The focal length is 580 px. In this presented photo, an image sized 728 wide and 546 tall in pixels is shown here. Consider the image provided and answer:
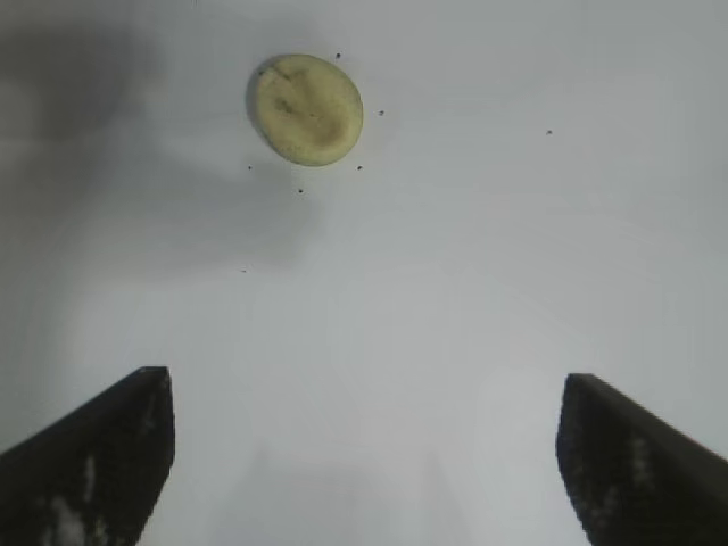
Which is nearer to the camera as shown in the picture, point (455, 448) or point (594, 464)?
point (594, 464)

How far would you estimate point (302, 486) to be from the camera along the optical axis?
0.347 metres

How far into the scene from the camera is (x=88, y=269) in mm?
357

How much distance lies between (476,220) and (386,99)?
0.094 m

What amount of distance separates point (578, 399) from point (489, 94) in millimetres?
288

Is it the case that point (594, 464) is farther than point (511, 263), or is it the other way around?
point (511, 263)

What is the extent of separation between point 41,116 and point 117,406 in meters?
0.331

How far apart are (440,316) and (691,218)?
0.538 feet

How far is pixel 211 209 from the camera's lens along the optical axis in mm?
360

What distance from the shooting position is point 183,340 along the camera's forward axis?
1.159ft

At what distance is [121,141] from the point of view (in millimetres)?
364

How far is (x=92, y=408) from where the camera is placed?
0.319 feet

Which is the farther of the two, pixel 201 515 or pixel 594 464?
pixel 201 515

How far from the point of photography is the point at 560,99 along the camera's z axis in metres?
0.367

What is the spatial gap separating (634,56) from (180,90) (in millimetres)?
285

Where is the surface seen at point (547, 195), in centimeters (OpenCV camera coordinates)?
(11.1, -4.0, 36.1)

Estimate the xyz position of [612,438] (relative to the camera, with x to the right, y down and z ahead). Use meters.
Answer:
(0.042, 0.030, 0.100)

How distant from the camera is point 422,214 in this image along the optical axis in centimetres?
35.9

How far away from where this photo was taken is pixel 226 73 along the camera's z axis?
36.7cm

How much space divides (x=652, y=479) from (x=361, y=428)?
0.898ft

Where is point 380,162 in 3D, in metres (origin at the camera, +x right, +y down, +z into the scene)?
(0.008, -0.061, 0.362)
